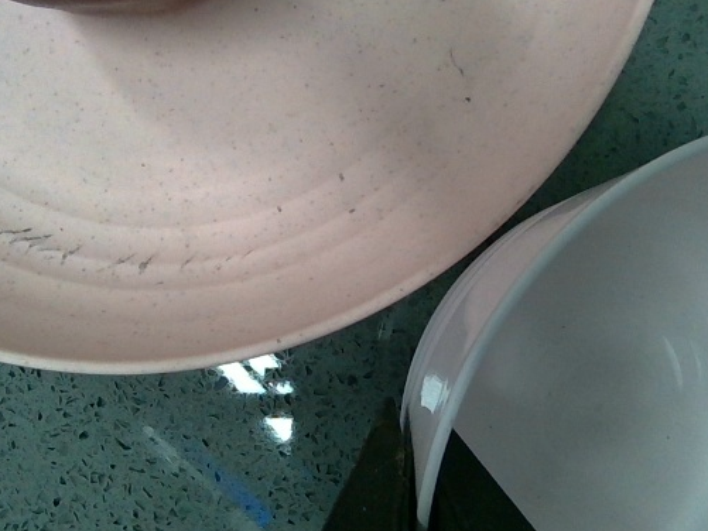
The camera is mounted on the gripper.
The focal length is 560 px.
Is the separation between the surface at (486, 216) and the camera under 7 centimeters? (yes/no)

no

